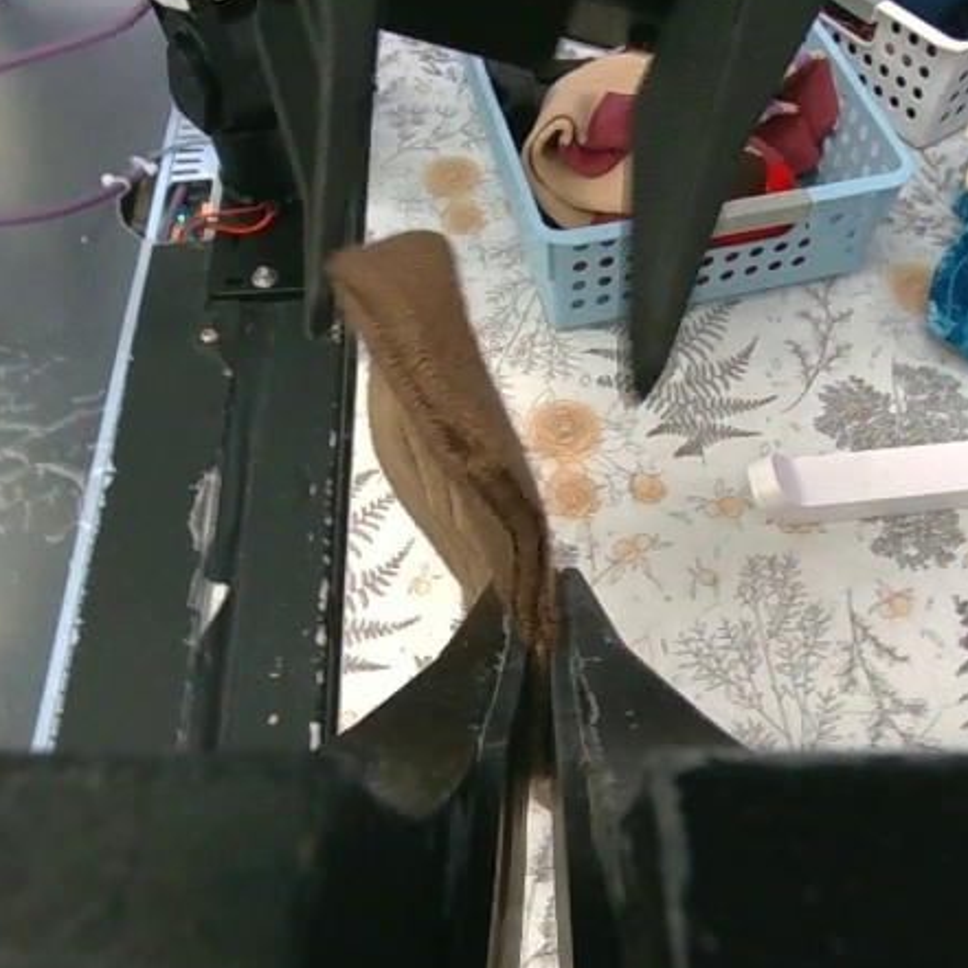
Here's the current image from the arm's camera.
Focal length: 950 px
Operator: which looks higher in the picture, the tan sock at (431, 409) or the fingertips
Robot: the tan sock at (431, 409)
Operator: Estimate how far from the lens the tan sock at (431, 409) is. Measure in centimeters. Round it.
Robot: ~13 cm
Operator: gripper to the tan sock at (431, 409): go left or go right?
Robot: left
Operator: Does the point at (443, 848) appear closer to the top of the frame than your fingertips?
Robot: no
